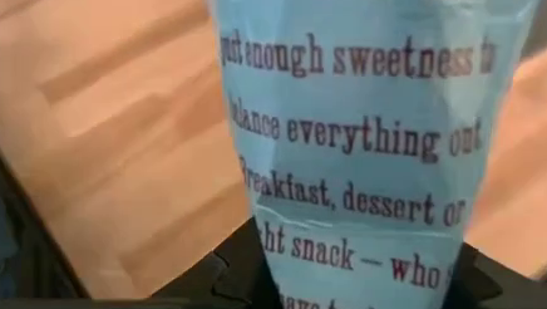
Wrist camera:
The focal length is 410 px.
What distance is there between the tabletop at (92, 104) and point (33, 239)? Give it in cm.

about 9.8 centimeters

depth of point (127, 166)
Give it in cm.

about 29.6 centimeters

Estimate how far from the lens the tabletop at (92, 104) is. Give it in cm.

about 29.5 centimeters

